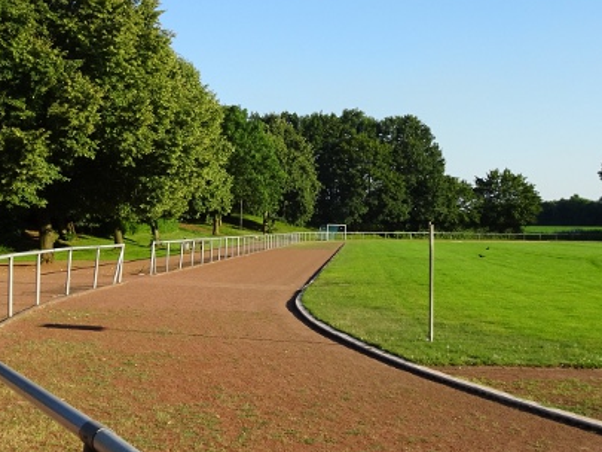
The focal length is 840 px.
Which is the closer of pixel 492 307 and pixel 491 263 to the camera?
pixel 492 307

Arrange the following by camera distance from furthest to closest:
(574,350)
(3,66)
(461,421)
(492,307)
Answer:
(3,66) → (492,307) → (574,350) → (461,421)

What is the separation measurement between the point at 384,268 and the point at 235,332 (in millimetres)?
20951

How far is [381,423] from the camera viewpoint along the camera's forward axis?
7.46 metres

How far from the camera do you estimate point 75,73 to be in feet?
92.3

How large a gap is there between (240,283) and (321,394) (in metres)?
16.0

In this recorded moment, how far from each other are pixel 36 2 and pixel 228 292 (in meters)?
14.6

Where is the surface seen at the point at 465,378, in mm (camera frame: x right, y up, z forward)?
(1905, -1759, 9778)

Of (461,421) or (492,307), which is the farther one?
(492,307)

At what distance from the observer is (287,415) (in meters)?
7.63

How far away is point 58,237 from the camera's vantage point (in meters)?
39.3

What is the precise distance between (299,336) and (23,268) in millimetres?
17427

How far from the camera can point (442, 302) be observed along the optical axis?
1981cm

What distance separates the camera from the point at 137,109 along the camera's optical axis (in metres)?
29.4

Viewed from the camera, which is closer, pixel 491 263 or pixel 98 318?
pixel 98 318

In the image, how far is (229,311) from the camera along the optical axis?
16.6 meters

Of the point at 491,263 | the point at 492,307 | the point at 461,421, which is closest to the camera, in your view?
the point at 461,421

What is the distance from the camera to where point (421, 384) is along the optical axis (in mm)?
9379

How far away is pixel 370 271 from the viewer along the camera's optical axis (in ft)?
104

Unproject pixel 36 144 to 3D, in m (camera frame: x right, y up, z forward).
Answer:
(-8.01, 2.45, 25.50)

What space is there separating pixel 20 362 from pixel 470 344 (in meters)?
6.42

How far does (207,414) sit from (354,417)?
4.36 ft

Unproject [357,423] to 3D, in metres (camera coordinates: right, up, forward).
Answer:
(0.50, -1.73, 7.44)
